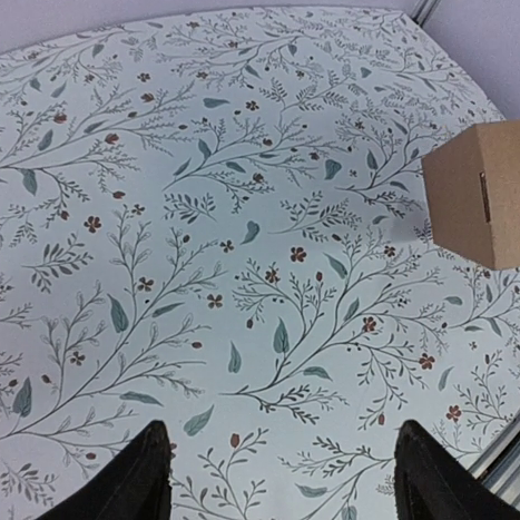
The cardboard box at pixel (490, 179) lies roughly 19.3 cm from the fingertips.
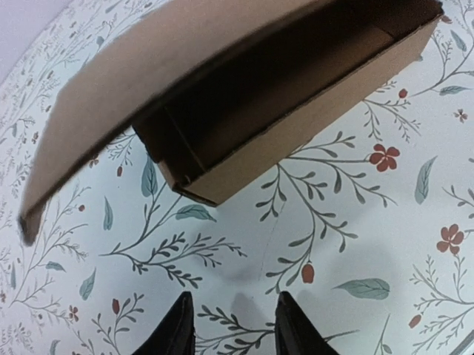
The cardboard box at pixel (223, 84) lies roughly 13.6 cm from the fingertips.
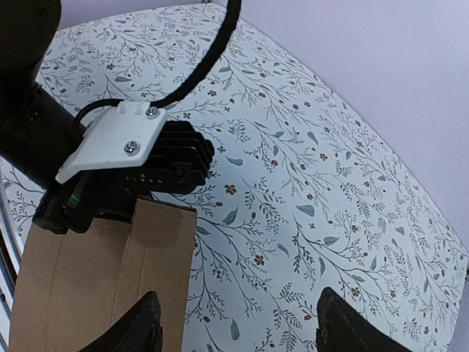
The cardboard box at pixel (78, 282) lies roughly 19.4 cm from the fingertips.
